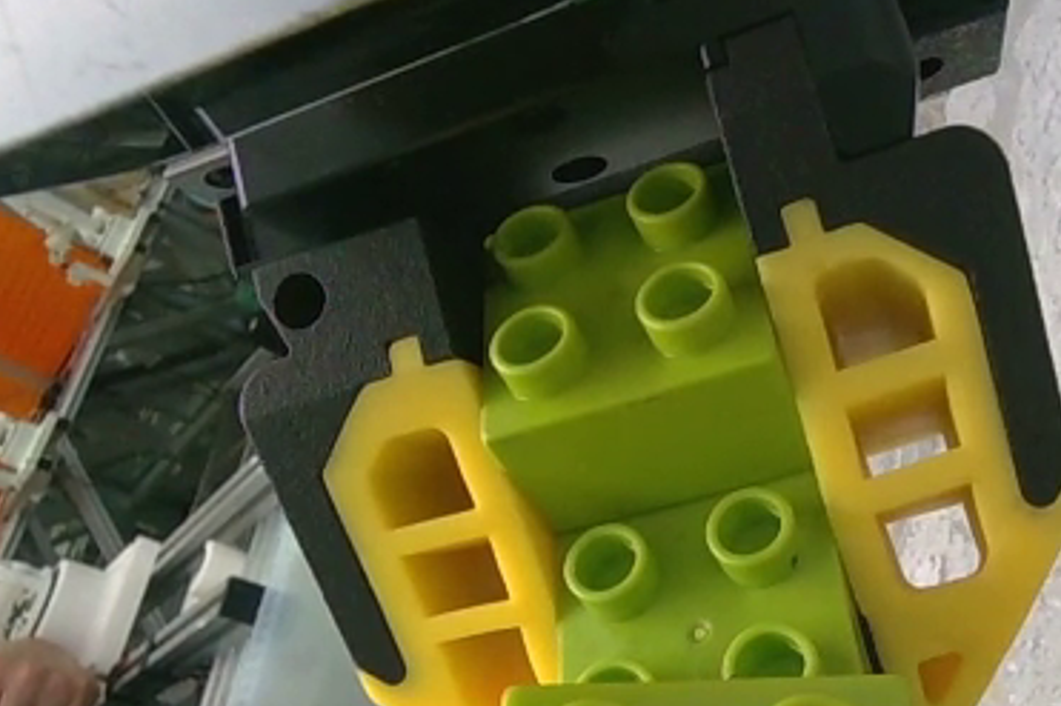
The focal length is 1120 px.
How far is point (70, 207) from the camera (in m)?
3.338
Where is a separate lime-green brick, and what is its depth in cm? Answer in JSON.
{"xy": [636, 381], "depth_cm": 11.2}
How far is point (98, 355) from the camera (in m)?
3.396
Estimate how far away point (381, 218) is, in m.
0.123
